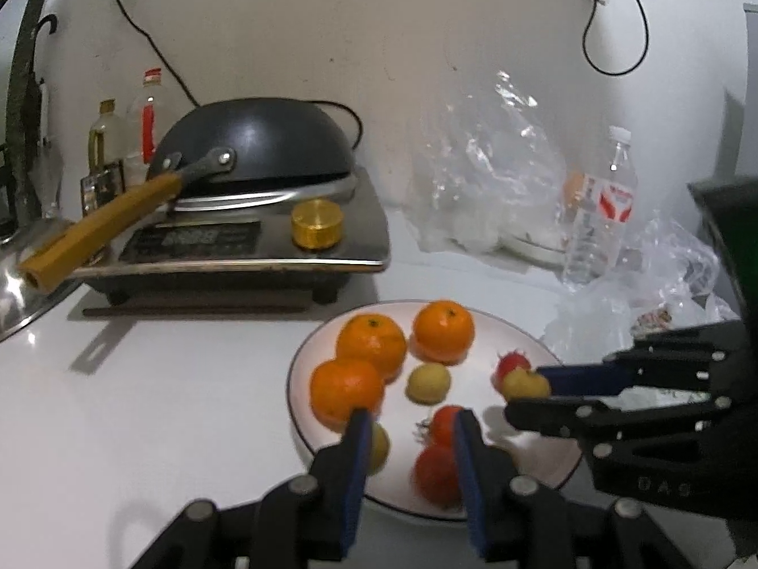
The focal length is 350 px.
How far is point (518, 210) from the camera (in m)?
0.388
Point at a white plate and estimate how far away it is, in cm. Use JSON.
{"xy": [549, 460], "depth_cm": 17.3}
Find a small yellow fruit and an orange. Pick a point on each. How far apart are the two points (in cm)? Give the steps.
Small yellow fruit: at (429, 380), depth: about 20.0 cm
Orange: at (369, 337), depth: about 20.1 cm
Gap in the image plane: about 4.3 cm
Depth gap = 20.1 - 20.0 = 0.1 cm
Total distance = sqrt(gap in the image plane^2 + depth gap^2) = sqrt(4.3^2 + 0.1^2) = 4.3 cm
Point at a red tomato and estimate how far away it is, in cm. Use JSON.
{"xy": [435, 468], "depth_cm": 14.6}
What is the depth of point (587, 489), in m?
0.173
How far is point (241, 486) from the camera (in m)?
0.150
